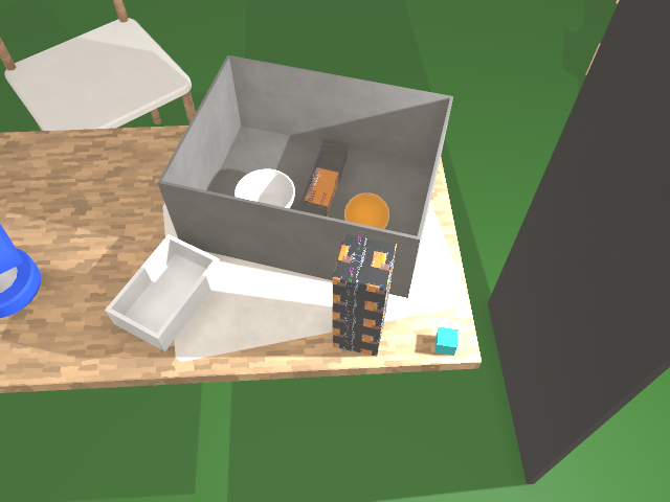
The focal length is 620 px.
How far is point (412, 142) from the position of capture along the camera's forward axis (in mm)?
1136

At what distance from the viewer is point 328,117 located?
114.0 cm

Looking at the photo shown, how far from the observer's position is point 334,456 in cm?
169.8

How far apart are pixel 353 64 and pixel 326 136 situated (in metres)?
1.510

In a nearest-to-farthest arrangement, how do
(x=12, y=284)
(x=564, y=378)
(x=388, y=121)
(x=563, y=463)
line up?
(x=12, y=284) → (x=388, y=121) → (x=564, y=378) → (x=563, y=463)

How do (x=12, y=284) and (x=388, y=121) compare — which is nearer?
(x=12, y=284)

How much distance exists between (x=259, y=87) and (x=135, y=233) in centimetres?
34.4

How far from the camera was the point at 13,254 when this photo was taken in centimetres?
92.4

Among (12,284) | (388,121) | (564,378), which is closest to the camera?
(12,284)

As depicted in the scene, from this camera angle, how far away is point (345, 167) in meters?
1.162

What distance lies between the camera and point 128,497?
163.9 cm

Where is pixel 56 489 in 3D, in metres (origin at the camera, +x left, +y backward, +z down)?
(0.745, -1.649, 0.638)

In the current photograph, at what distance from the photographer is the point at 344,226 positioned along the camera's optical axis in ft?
2.925

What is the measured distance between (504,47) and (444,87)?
1.223 ft

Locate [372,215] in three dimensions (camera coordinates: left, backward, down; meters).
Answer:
(-0.061, -1.017, -0.058)

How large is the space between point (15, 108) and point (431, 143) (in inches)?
78.01

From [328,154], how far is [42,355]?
22.88 inches

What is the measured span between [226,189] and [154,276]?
214mm

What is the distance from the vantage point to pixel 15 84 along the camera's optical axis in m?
1.845

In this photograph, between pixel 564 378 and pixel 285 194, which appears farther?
pixel 564 378

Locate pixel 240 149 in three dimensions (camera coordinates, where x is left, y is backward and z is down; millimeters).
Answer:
(182, -1188, -196)

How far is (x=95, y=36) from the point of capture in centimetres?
196.8

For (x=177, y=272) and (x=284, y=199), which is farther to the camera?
(x=284, y=199)
